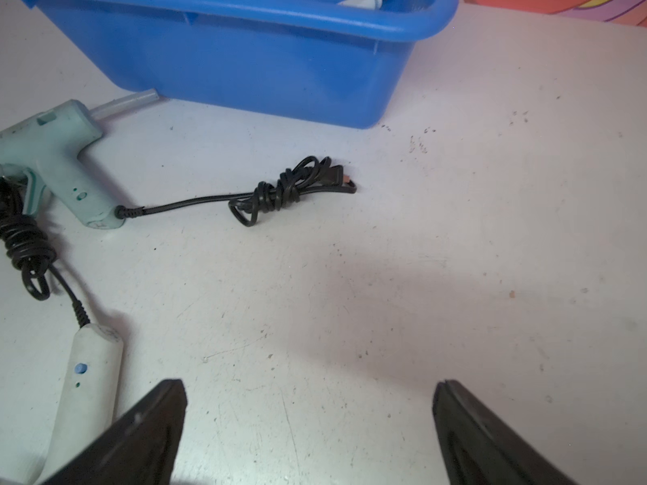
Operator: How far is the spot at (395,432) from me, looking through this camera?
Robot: It's about 21.2 centimeters away.
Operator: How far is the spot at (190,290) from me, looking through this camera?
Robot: It's about 24.8 centimeters away.
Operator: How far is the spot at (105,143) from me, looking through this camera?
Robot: It's about 30.5 centimeters away.
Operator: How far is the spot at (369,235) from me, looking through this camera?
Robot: It's about 26.9 centimeters away.
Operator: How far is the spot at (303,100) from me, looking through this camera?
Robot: It's about 28.6 centimeters away.
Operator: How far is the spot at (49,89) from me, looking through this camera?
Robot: It's about 33.3 centimeters away.
